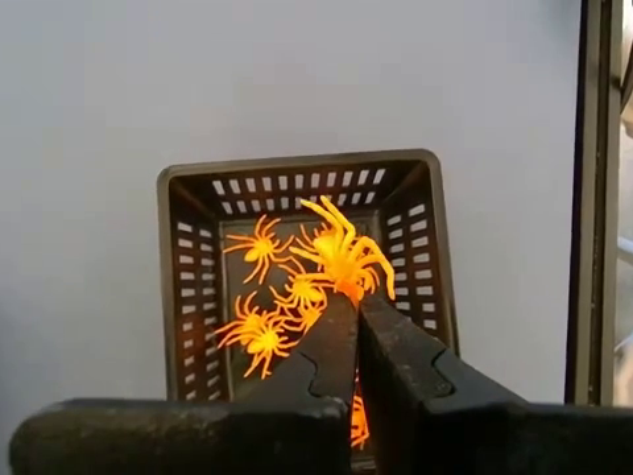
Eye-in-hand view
[request] Can you tell how far the orange spider located at <302, 285> is from the camera?
[reply] 8.0 in
[request] Can you tell how far the spot at <529, 74> is from the camera?
[reply] 9.3 in
[request] Can you tell how far the spot at <437, 384> is from the camera?
[reply] 2.4 in
[request] Can you tell how far the spot at <29, 429> is from the camera?
[reply] 1.3 in
[request] Can you tell how far the spot at <480, 359> is from the camera?
[reply] 8.5 in
